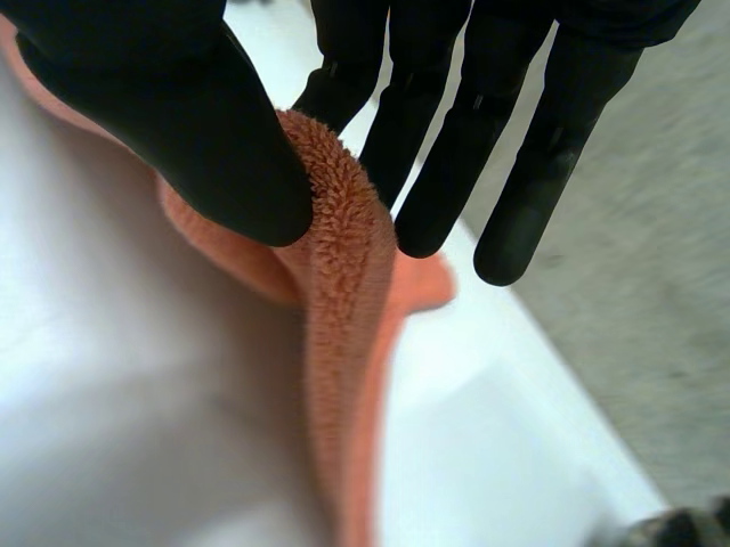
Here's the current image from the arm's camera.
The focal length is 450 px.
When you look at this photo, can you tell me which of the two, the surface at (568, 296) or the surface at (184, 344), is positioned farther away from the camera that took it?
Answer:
The surface at (568, 296)
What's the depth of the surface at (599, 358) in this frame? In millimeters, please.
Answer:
593 millimeters
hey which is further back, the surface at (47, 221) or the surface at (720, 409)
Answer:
The surface at (720, 409)
